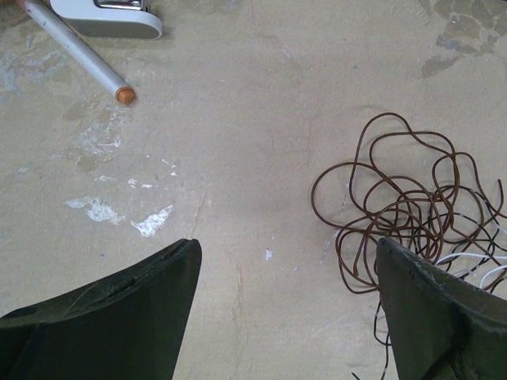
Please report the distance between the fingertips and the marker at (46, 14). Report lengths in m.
0.242 metres
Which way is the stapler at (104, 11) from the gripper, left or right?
Left
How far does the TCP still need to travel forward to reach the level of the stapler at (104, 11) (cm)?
15.7 centimetres
